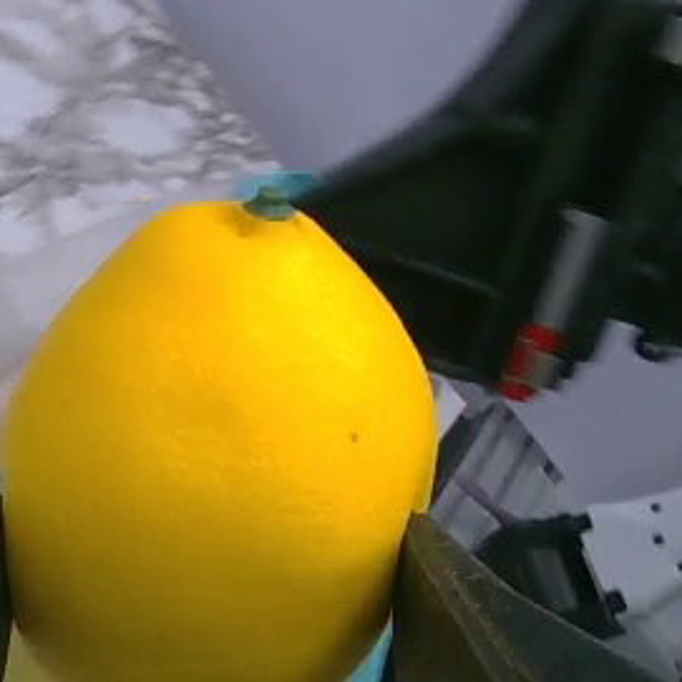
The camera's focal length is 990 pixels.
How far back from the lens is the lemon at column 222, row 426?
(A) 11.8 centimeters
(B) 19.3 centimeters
A
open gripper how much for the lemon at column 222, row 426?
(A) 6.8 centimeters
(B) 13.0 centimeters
A
